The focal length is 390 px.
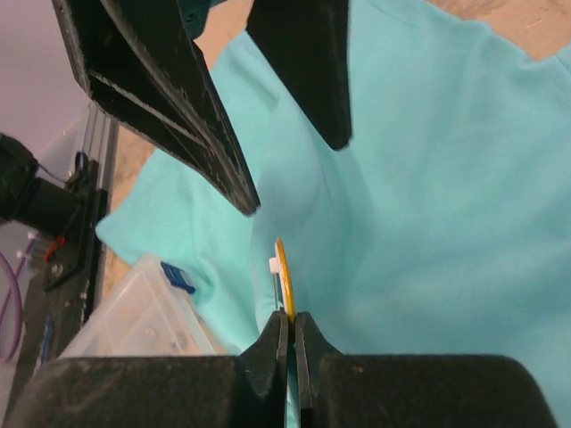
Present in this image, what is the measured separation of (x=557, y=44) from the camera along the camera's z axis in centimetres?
23.7

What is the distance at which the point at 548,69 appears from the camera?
0.745ft

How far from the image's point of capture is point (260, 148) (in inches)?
13.96

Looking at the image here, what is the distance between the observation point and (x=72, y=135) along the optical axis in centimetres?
71.8

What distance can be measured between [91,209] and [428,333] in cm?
46.6

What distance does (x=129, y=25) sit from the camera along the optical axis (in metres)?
0.104

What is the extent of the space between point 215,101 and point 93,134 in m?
0.609

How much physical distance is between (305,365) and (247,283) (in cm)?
21.2

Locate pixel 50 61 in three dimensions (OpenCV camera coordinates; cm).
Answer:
(-39.0, -25.3, 65.4)

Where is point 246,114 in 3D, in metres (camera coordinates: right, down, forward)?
(-0.039, -0.102, 0.400)

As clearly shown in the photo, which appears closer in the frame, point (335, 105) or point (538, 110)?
point (335, 105)

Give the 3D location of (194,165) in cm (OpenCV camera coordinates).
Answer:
(-3.8, -2.0, 16.2)

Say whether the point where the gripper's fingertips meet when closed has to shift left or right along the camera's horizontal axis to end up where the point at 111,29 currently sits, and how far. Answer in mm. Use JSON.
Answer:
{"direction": "left", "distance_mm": 60}

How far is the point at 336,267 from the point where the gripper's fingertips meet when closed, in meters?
0.107

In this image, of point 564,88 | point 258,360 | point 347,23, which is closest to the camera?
point 258,360

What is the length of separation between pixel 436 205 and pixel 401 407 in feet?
0.712

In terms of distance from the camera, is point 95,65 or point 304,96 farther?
point 304,96

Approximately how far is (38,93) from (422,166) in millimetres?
704

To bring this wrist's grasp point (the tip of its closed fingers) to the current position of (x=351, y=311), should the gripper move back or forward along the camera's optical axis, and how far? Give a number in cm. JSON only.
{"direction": "forward", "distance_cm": 8.5}

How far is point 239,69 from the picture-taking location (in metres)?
0.450

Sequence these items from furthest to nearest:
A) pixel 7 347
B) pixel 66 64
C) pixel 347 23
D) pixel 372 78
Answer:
pixel 66 64, pixel 7 347, pixel 372 78, pixel 347 23

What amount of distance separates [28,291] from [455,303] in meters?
0.535

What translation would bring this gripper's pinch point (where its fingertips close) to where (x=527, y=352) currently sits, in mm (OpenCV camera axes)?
(107, 25, 24)

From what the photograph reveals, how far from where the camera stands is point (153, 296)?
29.3 cm

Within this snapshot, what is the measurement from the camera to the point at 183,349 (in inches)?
9.91

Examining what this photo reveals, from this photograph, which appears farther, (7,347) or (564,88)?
(7,347)

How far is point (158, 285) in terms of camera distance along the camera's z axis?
29.2 centimetres
